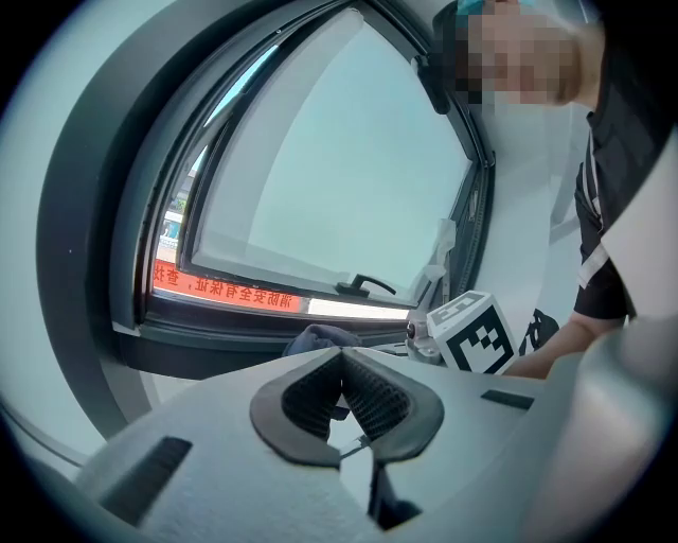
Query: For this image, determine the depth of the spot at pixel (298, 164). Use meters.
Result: 0.284 m, roughly.
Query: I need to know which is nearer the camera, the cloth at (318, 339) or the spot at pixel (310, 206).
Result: That would be the cloth at (318, 339).
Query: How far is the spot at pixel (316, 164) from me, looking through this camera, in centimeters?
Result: 30.1 cm, roughly.
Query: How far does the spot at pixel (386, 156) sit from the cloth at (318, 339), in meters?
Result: 0.454 m or so.
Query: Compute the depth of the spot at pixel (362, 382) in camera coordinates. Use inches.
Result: Roughly 3.1 in from the viewpoint.
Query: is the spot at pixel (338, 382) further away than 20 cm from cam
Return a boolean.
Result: False
